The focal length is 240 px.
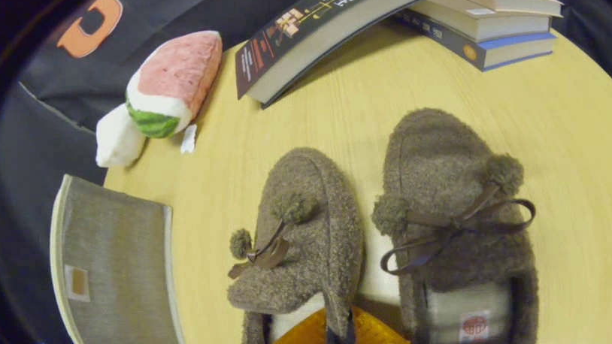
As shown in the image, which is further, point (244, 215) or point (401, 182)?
point (244, 215)

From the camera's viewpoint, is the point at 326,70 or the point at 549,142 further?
the point at 326,70

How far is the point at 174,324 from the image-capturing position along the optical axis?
220 millimetres

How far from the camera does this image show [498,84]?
18.9 cm

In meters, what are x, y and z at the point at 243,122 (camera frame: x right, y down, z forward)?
(-0.087, -0.080, 0.320)

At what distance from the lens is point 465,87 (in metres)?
0.205

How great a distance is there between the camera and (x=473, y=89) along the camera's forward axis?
20.0 cm

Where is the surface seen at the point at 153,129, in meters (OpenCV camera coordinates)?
(-0.239, -0.083, 0.313)

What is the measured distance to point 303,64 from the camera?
26.4 centimetres

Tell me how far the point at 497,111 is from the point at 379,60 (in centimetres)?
16.2

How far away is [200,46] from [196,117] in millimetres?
171

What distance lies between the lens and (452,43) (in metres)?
0.217

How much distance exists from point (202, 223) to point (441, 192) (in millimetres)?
257

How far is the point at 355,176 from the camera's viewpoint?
21.1 cm

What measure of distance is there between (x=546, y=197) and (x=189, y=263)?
0.386 metres

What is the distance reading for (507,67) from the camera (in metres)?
0.193

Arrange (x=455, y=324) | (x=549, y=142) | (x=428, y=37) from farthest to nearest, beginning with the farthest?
(x=428, y=37)
(x=549, y=142)
(x=455, y=324)

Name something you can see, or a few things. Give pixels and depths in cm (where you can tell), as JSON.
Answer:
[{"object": "dark-covered book", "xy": [313, 23]}, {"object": "grey fabric storage box", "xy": [116, 279]}, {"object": "plush watermelon slice", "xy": [173, 83], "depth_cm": 30.9}, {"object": "wooden table", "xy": [575, 177]}]
